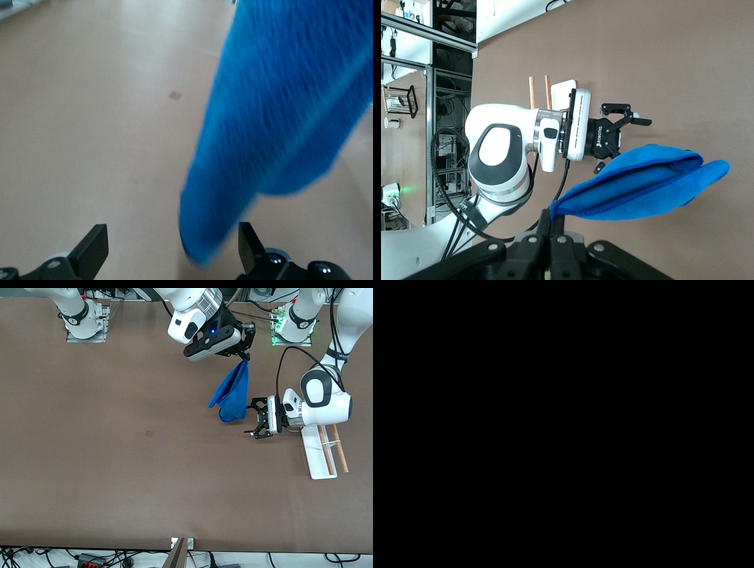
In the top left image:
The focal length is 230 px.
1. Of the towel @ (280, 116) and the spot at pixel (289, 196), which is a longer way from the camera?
spot at pixel (289, 196)
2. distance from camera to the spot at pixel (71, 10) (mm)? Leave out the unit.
697
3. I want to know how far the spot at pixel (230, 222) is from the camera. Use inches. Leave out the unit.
6.0
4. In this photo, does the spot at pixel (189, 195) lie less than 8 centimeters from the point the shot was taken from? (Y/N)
N
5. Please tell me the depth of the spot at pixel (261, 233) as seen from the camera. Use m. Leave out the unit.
0.331
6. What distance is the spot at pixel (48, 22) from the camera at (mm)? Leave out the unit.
604
